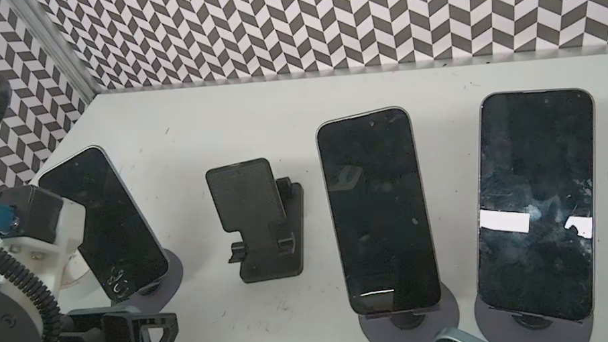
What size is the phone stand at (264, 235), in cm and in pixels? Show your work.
Physical size: about 12.4 cm
Edge pixels: (249, 161), (274, 278)
Size in the image = sqrt((274 - 249)^2 + (278 - 161)^2) = 120 px
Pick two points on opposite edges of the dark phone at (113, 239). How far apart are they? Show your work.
Physical size: about 14.5 cm
Edge pixels: (66, 160), (143, 288)
Size in the image = sqrt((143 - 66)^2 + (288 - 160)^2) = 149 px
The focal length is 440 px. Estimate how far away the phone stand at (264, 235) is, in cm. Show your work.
Depth = focal length * physical size / size in the image = 440 * 12.4 / 120 = 45.5 cm
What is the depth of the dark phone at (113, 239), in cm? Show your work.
Depth = focal length * physical size / size in the image = 440 * 14.5 / 149 = 42.8 cm
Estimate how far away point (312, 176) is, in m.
0.546
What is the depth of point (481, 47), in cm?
57.4
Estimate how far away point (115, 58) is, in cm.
82.3
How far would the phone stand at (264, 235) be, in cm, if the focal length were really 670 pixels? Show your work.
Depth = focal length * physical size / size in the image = 670 * 12.4 / 120 = 69.2 cm
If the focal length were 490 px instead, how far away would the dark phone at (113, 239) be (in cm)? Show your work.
Depth = focal length * physical size / size in the image = 490 * 14.5 / 149 = 47.7 cm
